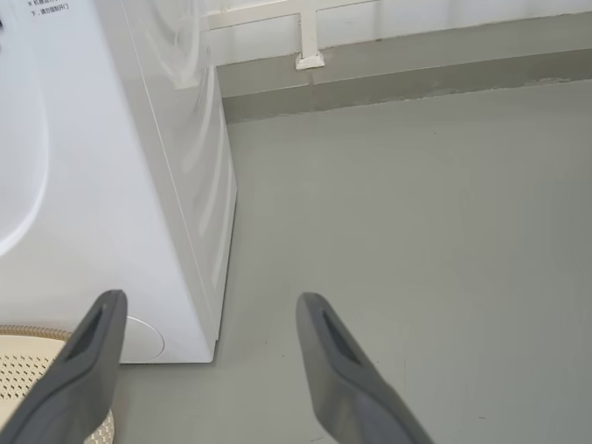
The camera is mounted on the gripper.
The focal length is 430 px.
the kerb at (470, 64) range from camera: 102.8 cm.
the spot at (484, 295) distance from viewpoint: 60.0 cm.
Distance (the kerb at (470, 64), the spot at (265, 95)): 44.0 cm.
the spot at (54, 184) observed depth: 34.5 cm.
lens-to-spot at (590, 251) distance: 64.4 cm.
